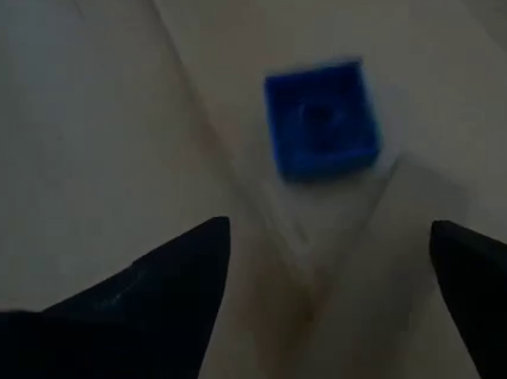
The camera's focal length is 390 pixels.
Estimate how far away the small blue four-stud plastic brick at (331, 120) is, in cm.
12.6
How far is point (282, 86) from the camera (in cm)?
13.1
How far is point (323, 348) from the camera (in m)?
0.124
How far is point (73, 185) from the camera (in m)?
0.149
